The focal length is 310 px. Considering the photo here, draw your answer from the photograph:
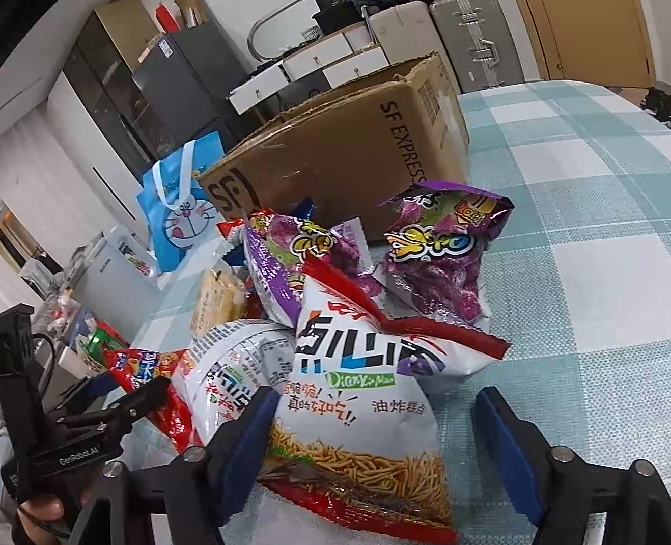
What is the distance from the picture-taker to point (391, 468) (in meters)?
0.08

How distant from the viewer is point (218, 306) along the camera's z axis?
0.20m

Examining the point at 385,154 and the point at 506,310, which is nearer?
the point at 506,310

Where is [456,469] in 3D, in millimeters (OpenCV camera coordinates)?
(46, 78, 98)

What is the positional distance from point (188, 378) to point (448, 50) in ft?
5.80

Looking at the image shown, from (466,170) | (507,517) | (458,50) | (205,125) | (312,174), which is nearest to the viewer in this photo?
(507,517)

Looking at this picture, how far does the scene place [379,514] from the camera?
0.259 feet

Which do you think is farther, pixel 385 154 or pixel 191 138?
pixel 191 138

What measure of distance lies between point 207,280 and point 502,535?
232 mm

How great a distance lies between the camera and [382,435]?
0.266 ft

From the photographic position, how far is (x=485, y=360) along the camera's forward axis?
3.81 inches

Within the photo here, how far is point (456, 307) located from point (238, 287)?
134mm

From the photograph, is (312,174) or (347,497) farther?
(312,174)

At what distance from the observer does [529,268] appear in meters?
0.15

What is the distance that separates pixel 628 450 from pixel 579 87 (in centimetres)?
50.2

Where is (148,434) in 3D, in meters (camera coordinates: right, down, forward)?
(-0.172, 0.134, 0.213)

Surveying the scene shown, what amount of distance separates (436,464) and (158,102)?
264.0 centimetres

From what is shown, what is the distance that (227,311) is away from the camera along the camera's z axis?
0.627ft

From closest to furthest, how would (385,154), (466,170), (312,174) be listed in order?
1. (385,154)
2. (312,174)
3. (466,170)

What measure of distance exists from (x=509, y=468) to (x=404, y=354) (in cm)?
4.9

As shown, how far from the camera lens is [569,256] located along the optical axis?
13.8 centimetres

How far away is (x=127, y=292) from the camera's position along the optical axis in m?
0.59

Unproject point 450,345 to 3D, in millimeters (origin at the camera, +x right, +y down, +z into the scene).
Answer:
(39, 24, 98)
